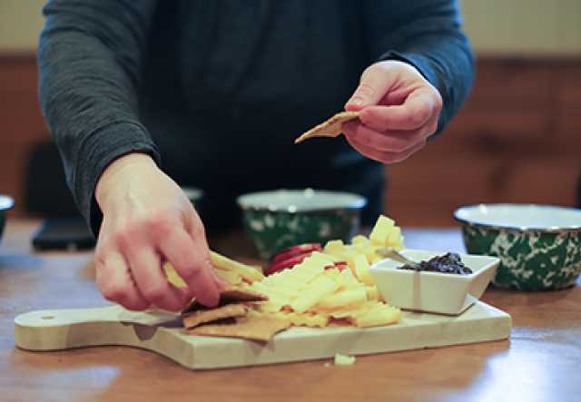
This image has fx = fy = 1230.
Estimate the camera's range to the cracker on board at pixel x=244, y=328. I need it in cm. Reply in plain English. Seen from the camera, the cracker on board at pixel x=244, y=328 lies at a depth of 97.9 cm.
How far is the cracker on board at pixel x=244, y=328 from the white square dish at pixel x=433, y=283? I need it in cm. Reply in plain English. The actual distance between the cracker on board at pixel x=244, y=328 and the white square dish at pixel x=433, y=283 is close to 16.8 cm.
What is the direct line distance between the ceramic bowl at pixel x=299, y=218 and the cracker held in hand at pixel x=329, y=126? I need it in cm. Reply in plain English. Taking depth into account, the ceramic bowl at pixel x=299, y=218 and the cracker held in hand at pixel x=329, y=126 are 25.1 cm apart.
